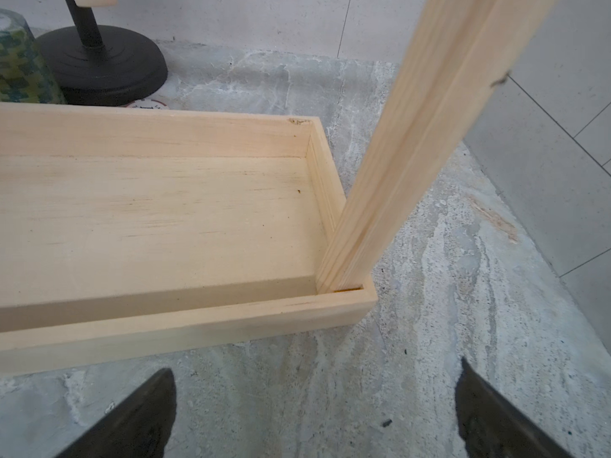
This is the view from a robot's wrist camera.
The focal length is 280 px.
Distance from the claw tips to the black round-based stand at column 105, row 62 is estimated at 12.4 in.
